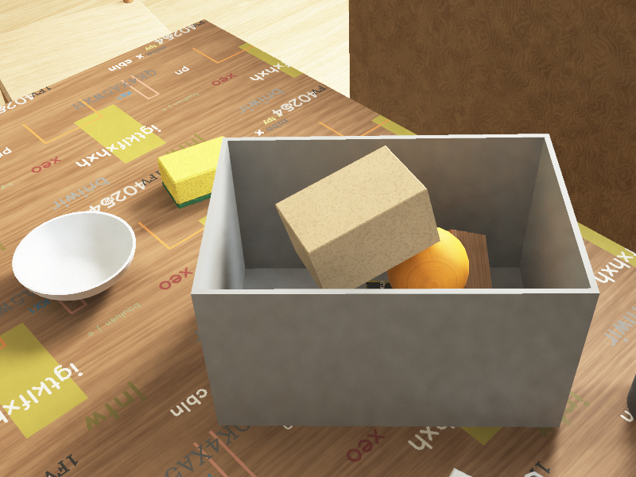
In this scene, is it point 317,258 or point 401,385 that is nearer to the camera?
point 317,258

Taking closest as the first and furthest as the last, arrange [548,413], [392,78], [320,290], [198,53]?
[320,290]
[548,413]
[198,53]
[392,78]

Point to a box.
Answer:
(359,221)

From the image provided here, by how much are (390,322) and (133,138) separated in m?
0.559

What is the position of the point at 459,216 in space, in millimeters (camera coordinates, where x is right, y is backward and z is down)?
(141, -784, -22)

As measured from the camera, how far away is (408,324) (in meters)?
0.602

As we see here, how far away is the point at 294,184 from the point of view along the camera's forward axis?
76.2cm

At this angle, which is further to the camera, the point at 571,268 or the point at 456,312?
the point at 571,268

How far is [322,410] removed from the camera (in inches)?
26.83

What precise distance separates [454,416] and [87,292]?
0.376 m

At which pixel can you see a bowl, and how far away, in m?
(75, 255), 0.865 m

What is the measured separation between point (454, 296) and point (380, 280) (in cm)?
24.6

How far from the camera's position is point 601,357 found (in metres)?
0.742

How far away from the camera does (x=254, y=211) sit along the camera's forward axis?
78.8cm

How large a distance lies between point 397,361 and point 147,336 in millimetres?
276

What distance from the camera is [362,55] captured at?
1551mm

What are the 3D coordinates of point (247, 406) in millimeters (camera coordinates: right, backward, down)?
(-61, -681, 145)

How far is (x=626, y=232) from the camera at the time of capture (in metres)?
1.274

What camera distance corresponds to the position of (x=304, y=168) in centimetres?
74.9

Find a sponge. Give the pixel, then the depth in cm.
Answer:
[190,172], 90.9 cm
